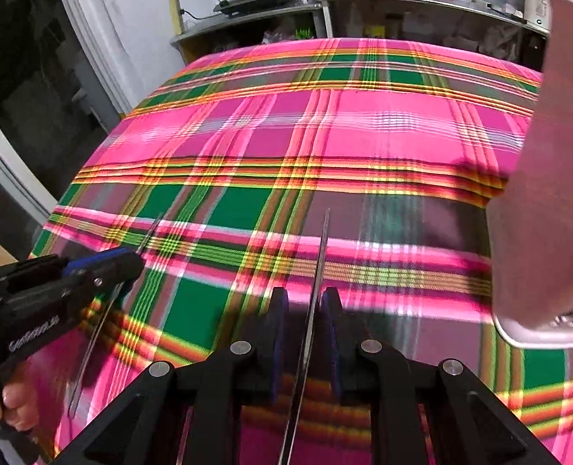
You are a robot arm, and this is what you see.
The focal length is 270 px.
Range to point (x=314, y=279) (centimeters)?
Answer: Its depth is about 13.8 centimeters.
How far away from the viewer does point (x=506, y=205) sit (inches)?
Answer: I'd say 4.5 inches.
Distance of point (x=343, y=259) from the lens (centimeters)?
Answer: The depth is 14.1 centimeters.
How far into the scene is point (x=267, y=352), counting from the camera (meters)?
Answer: It's 0.079 meters away.
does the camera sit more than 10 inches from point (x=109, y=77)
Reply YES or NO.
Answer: YES
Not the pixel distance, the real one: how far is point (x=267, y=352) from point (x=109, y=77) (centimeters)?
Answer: 134.8 centimeters
